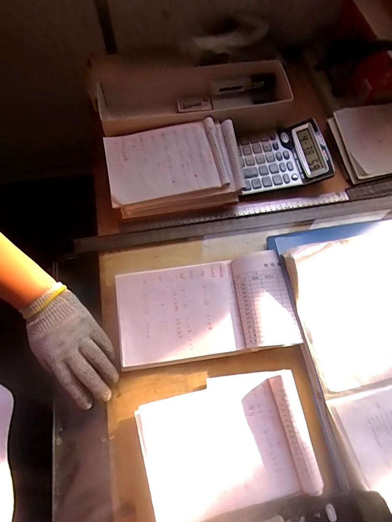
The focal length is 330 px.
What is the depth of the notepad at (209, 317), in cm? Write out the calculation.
Opposite edges: (118, 324), (290, 298)
Real size ≈ 25.7 cm
Size in pixels = √((290 - 118)² + (324 - 298)²) = 174 px
Depth = focal length · real size / size in pixels = 330 · 25.7 / 174 = 48.7 cm
